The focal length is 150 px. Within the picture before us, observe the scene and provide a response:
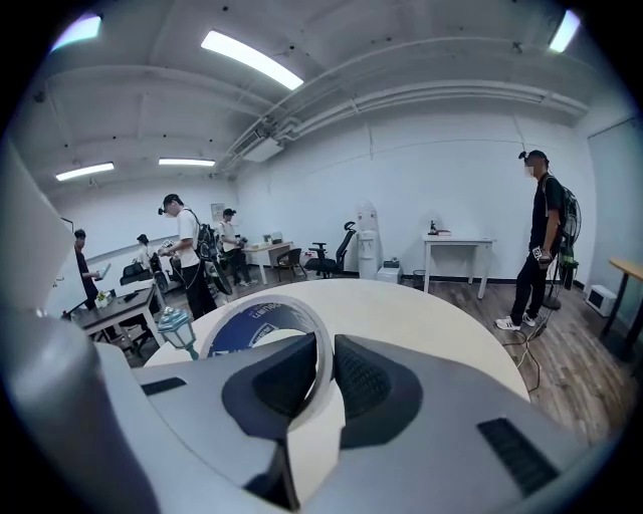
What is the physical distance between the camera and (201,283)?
1500 millimetres

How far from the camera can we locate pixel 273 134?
2.47m

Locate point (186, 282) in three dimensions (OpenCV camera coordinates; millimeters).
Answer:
(-1517, 254, 1326)

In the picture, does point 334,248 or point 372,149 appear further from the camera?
point 334,248

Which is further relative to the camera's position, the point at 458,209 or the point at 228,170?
the point at 228,170

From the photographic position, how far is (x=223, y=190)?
4162 millimetres

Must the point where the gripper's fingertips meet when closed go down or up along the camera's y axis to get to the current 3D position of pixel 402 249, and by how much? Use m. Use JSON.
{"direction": "up", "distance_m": 0.221}

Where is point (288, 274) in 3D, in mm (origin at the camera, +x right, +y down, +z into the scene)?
(-827, 356, 3515)

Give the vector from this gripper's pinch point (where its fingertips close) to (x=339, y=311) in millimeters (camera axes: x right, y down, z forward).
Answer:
(59, 126, 397)

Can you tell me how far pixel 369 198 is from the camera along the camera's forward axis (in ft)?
8.11

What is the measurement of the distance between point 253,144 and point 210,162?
3.690ft

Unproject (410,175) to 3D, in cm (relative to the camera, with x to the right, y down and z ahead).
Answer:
(135.8, -132.8, 201.3)

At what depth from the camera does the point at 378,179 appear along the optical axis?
230.4cm

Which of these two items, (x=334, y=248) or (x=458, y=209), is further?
(x=334, y=248)

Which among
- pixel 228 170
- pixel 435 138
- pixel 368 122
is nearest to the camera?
pixel 435 138

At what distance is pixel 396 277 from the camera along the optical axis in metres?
2.09

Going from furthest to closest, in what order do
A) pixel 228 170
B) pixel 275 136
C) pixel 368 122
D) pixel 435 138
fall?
pixel 228 170 > pixel 275 136 > pixel 368 122 > pixel 435 138

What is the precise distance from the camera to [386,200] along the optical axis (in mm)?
2323

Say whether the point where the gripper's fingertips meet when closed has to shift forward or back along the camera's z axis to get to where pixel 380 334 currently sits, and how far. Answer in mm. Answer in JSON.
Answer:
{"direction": "forward", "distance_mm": 257}

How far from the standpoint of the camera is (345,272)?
303.2 cm

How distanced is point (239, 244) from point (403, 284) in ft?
10.57

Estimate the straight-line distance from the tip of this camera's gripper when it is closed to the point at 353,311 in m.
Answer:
0.42

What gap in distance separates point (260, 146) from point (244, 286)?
120.50 inches

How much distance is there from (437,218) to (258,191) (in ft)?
14.27

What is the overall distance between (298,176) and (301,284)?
314.0cm

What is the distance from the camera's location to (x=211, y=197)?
3.87m

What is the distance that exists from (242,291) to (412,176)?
373.0 centimetres
